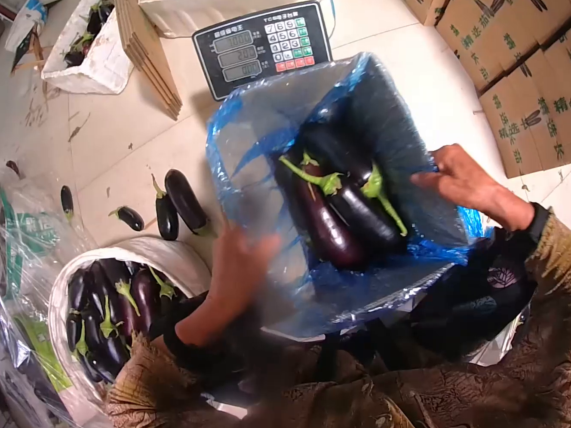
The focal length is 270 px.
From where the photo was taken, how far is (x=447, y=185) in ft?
0.842

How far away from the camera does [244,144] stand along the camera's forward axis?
354mm

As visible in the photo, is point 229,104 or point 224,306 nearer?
point 224,306

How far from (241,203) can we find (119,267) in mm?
544

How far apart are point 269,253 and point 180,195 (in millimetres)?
521

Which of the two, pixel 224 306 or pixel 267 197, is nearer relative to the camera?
pixel 224 306

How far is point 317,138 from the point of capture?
0.450 m

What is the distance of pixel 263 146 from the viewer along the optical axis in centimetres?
39.2

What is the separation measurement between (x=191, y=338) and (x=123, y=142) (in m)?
0.884

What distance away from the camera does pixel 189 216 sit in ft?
2.414

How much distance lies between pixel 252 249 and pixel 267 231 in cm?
3.6

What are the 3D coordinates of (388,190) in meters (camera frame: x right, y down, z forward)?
(0.162, -0.035, 0.392)

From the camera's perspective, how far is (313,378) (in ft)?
1.182

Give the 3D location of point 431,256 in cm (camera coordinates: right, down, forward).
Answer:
(19.8, 6.0, 31.6)

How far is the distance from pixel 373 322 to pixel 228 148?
424mm

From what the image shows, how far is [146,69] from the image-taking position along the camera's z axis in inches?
20.75

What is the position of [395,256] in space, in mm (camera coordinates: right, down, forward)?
(164, 64, 368)

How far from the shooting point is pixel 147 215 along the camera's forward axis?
0.805 m

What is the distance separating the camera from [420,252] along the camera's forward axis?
0.337 metres

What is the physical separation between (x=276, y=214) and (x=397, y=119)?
208mm
